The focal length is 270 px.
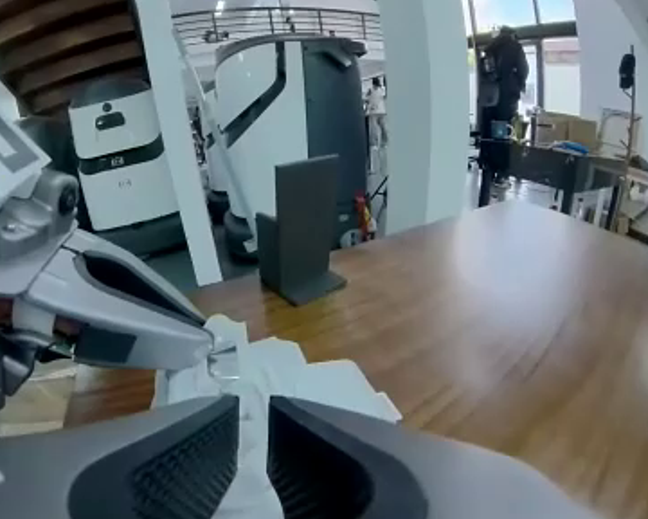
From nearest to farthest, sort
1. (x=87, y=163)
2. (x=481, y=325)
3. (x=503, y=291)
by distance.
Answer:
(x=481, y=325) → (x=503, y=291) → (x=87, y=163)

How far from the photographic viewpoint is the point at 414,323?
11.49 inches

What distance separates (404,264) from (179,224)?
1.423m

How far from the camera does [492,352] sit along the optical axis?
0.252 meters

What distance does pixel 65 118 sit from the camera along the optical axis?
153.6 cm

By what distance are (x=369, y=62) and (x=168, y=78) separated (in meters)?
6.421

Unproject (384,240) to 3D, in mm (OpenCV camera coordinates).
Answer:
(105, -33, 483)

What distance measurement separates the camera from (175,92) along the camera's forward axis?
26.59 inches

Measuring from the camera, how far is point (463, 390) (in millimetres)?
215

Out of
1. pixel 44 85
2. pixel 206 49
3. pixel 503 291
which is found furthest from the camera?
pixel 206 49

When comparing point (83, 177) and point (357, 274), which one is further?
point (83, 177)

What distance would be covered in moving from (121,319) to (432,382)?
23.7 cm

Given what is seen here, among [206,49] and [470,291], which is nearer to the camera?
[470,291]

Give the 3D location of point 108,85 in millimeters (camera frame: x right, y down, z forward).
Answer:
(-1077, -956, 996)

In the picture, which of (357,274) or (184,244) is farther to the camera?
(184,244)

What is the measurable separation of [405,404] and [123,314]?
21.0 cm

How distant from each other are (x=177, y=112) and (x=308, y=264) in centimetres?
72.8

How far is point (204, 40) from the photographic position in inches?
170.68

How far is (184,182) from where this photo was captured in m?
0.800

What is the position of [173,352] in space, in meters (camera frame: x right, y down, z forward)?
(-0.073, 0.047, 0.116)

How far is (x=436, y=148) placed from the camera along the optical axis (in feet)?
3.004

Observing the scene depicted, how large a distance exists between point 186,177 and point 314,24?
21.862 feet

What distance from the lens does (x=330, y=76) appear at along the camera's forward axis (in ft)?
3.518
